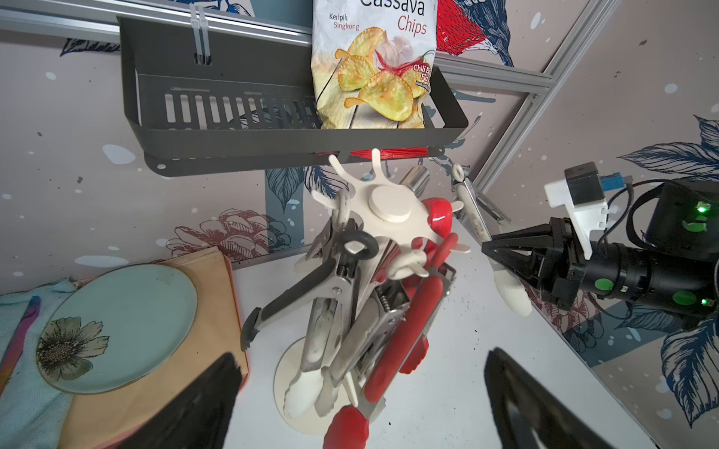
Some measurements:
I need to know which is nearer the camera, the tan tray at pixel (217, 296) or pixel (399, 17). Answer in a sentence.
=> Of the two, the tan tray at pixel (217, 296) and pixel (399, 17), the one nearest the camera is pixel (399, 17).
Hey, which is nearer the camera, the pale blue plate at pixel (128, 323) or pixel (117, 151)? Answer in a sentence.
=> Of the pale blue plate at pixel (128, 323) and pixel (117, 151), the lower depth value goes to pixel (117, 151).
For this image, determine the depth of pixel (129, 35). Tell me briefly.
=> From the lens, pixel (129, 35) is about 23.8 cm away.
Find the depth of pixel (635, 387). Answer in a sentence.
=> Seen from the camera, pixel (635, 387) lies at a depth of 58.0 cm.
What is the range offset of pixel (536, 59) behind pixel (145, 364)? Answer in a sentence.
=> The distance from the camera to pixel (536, 59) exceeds that to pixel (145, 364) by 19.2 cm.
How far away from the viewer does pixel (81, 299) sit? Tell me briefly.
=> The z-distance from the camera to pixel (81, 299) is 41.4 cm.
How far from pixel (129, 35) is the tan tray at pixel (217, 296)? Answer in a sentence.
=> As the crow flies, the tan tray at pixel (217, 296) to pixel (129, 35) is 39.1 cm.
